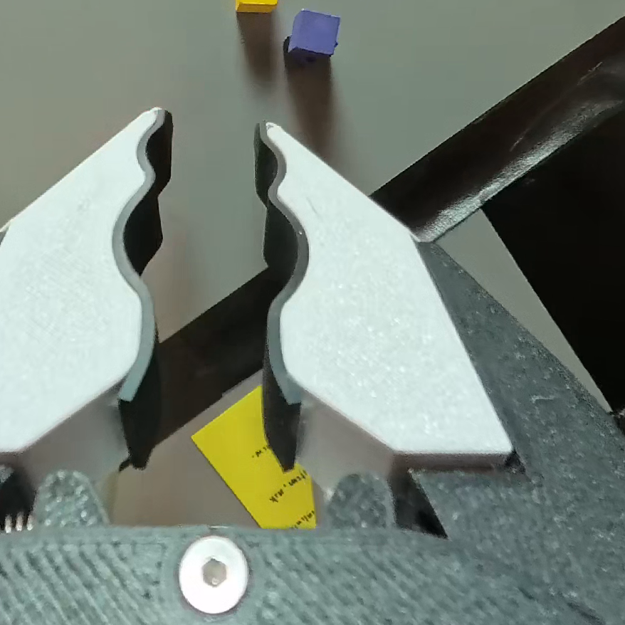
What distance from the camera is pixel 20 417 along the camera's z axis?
6.7 cm

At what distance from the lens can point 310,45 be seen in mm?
136

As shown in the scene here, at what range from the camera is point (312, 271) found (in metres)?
0.090

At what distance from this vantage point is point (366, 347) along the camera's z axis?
8.1cm

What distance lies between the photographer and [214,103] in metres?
0.154

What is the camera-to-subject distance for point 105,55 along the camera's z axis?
0.467 feet

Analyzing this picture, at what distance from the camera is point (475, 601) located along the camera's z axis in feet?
0.191

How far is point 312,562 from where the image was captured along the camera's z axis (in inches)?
2.27
